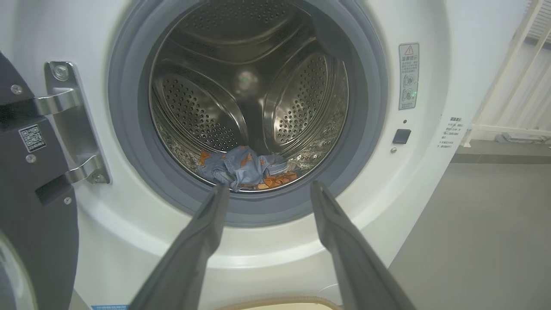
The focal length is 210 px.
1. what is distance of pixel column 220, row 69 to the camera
It's roughly 18.5 inches from the lens.
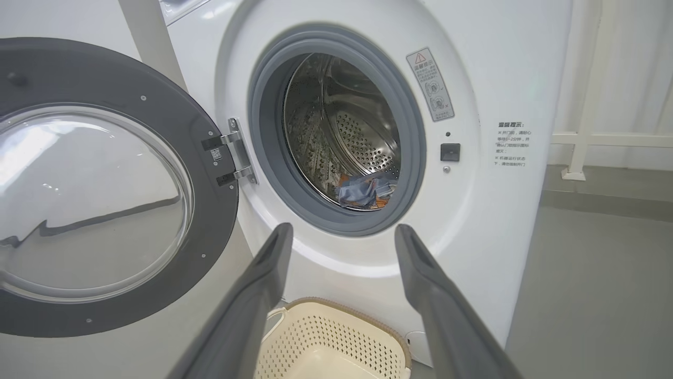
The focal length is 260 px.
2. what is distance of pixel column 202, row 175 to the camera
It's roughly 17.7 inches from the lens.
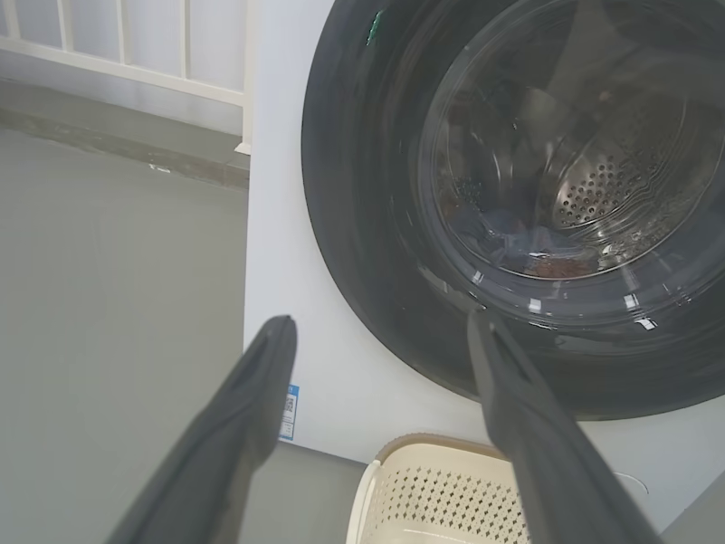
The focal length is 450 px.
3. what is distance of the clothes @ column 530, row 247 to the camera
It's roughly 16.5 inches from the lens.
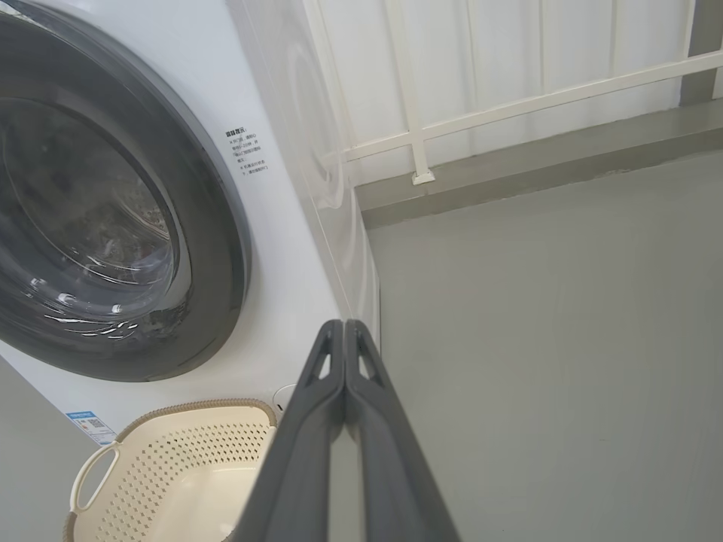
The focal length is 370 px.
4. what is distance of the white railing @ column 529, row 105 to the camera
It's roughly 41.9 inches from the lens.
